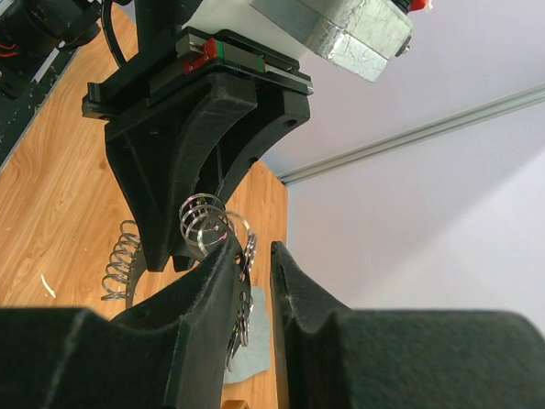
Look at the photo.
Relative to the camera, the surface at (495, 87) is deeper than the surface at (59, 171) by 15.1 inches.
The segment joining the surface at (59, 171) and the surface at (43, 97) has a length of 4.5 inches.
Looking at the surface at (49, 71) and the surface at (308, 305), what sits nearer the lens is the surface at (308, 305).
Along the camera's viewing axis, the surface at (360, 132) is 40.5 inches out.
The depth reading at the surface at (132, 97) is 7.0 inches.
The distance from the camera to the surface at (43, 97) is 20.2 inches.
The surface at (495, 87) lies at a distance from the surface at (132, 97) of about 38.5 inches.
